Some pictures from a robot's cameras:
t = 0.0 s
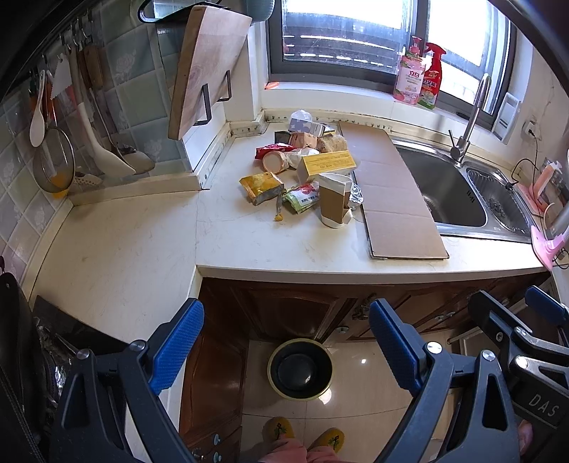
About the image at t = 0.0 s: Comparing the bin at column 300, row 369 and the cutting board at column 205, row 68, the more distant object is the bin.
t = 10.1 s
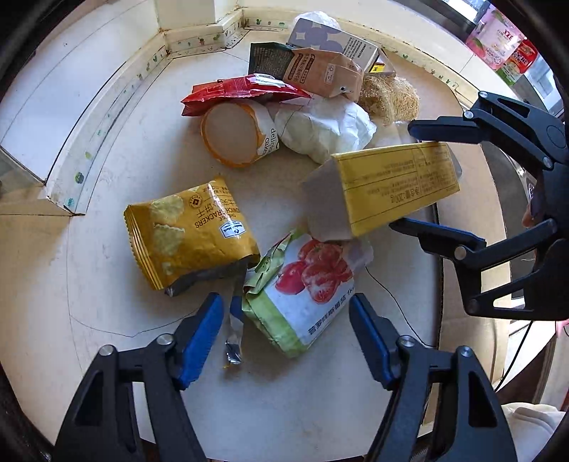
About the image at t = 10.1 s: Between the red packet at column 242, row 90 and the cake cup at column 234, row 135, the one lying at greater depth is the cake cup.
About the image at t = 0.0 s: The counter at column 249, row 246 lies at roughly 35.7 cm from the camera.
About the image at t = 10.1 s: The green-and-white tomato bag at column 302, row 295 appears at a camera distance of 11.1 cm.
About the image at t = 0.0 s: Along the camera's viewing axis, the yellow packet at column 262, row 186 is 40.1 cm out.
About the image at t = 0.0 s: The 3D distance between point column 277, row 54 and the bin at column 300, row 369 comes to 128.5 cm.
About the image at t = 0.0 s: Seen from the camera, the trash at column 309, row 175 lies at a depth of 39.3 cm.
